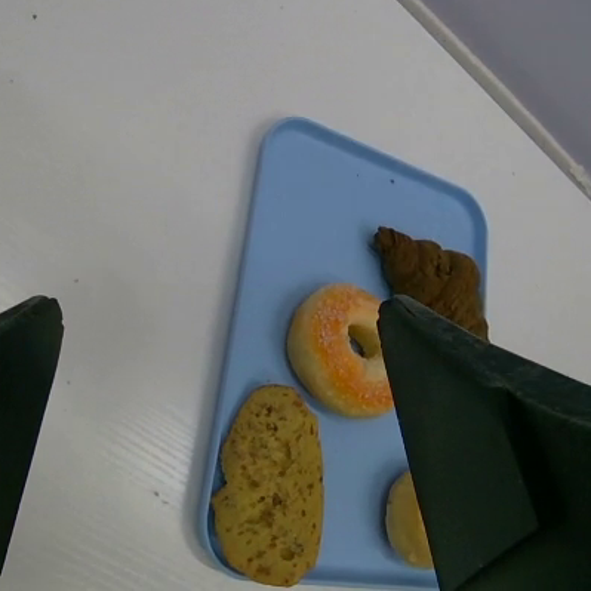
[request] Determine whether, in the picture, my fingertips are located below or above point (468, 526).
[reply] Above
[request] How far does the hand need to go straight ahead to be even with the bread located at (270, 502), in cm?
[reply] 0.9 cm
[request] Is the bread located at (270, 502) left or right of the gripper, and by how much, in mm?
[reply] Right: 21 mm
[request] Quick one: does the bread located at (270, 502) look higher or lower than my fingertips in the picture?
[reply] Lower
